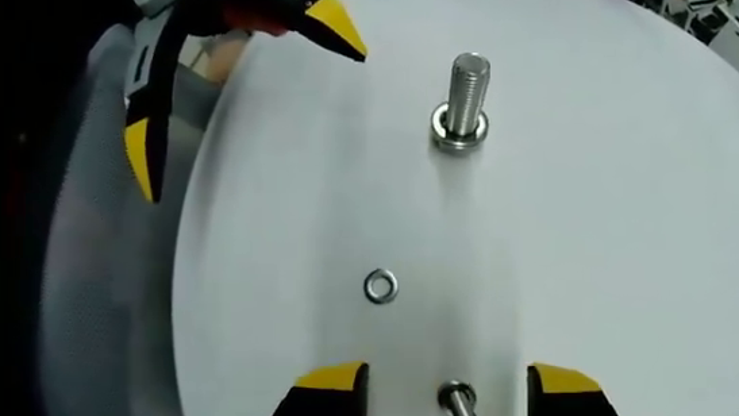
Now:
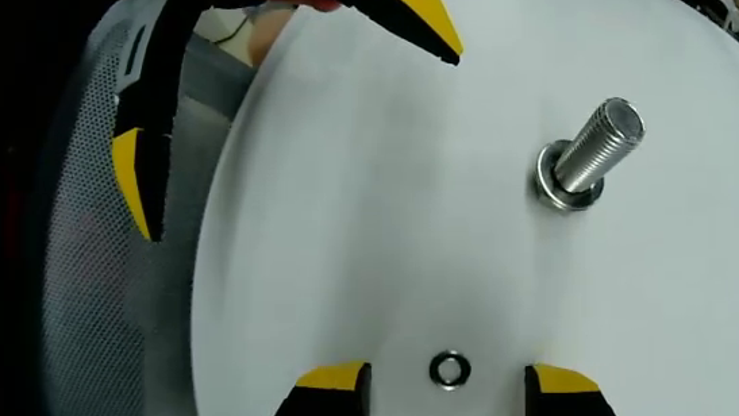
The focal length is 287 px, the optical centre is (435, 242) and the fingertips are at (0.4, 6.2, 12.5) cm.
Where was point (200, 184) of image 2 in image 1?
[177, 192]
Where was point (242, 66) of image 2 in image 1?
[209, 84]
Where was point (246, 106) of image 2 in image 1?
[216, 115]
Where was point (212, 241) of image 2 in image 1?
[190, 239]
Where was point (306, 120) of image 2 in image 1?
[264, 119]
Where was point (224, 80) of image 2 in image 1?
[195, 96]
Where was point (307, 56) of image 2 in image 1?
[264, 70]
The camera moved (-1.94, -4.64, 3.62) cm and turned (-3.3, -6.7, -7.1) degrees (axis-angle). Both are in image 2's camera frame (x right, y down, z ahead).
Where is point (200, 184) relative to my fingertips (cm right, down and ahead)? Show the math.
Same point in image 1: (177, 192)
Lens distortion: too large to triangulate
Depth ≈ 15.1 cm
Right of the camera ≈ -16.7 cm
Down from the camera ≈ -4.2 cm
Offset = (right, down, depth) - fingertips = (-16.7, -4.2, 15.1) - (0.4, 6.2, 12.5) = (-17.1, -10.4, 2.6) cm
Between the fingers? no
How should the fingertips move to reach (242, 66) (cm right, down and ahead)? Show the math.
Same point in image 1: (209, 84)
Lens distortion: too large to triangulate
Depth ≈ 16.0 cm
Right of the camera ≈ -15.6 cm
Down from the camera ≈ -14.3 cm
Offset = (right, down, depth) - fingertips = (-15.6, -14.3, 16.0) - (0.4, 6.2, 12.5) = (-16.0, -20.5, 3.5) cm
Between the fingers? no
